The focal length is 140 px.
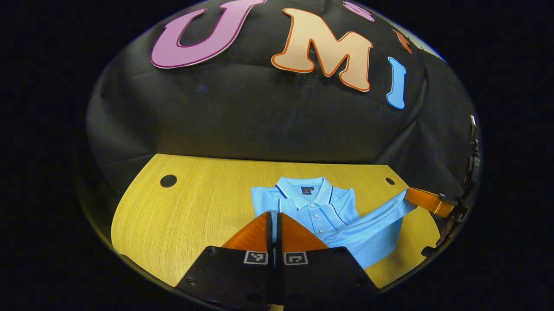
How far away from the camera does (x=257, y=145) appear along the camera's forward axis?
389 millimetres

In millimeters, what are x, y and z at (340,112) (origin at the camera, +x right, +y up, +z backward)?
(190, 154, -357)

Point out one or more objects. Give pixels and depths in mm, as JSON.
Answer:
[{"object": "table", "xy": [185, 211], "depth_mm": 226}, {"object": "shirt", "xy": [320, 207], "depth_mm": 291}]

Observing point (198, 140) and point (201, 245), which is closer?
point (201, 245)

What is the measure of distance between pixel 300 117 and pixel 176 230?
0.42 m

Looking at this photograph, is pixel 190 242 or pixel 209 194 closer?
pixel 190 242

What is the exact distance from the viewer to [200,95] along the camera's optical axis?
25.9 centimetres

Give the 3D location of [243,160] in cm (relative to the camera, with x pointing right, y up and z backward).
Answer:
(-10.3, -0.9, -42.2)

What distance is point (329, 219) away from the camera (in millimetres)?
261

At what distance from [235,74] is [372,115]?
0.46 m

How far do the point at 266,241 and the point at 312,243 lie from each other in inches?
1.33

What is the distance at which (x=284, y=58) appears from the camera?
9.59 inches

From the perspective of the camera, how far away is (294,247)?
0.08 meters

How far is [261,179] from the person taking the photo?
36.8 cm

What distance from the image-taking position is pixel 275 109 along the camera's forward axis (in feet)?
1.07

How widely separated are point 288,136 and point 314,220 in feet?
0.85

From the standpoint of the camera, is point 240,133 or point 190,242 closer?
point 190,242

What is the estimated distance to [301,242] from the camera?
8.2 cm
